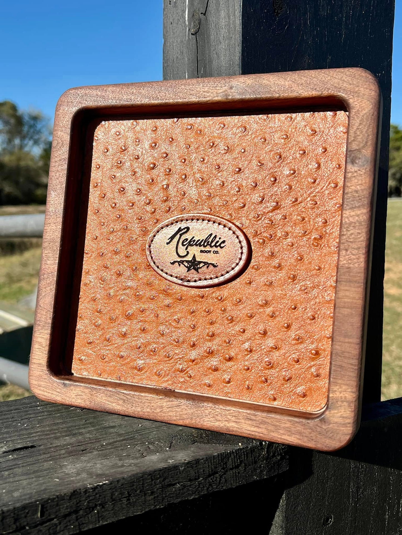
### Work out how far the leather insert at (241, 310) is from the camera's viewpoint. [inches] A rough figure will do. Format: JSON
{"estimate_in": 17}

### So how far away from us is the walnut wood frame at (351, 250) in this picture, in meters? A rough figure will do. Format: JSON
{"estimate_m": 0.40}

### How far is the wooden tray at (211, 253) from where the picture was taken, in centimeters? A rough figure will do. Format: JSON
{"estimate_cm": 43}

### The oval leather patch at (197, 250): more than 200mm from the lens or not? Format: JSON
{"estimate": true}

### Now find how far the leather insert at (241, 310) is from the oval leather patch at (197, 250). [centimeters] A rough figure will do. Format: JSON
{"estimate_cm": 5}

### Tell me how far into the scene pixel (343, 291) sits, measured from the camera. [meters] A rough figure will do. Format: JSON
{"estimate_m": 0.40}

